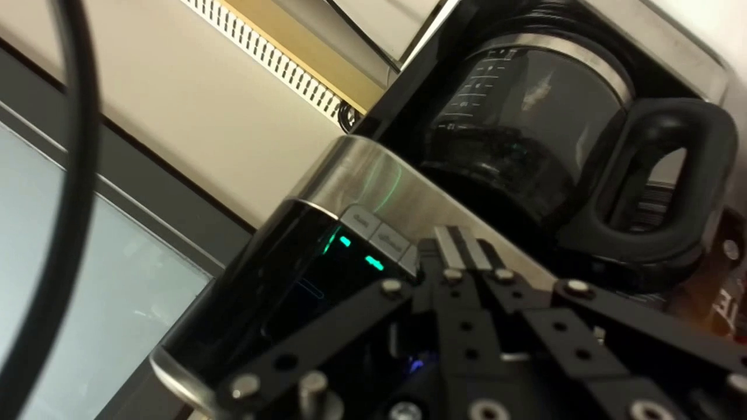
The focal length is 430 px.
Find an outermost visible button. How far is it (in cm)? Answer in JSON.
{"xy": [359, 219], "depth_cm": 19.0}
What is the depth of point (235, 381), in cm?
8.7
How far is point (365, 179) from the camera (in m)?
0.203
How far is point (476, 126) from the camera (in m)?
0.271
